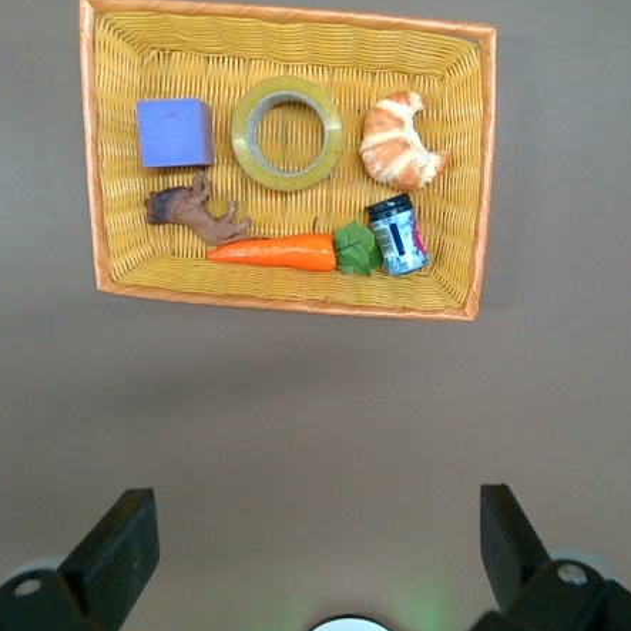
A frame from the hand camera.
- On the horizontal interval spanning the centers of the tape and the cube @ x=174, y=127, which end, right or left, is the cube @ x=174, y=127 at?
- left
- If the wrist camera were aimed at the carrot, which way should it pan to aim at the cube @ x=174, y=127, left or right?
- left
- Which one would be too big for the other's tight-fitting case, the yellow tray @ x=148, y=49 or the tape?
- the yellow tray
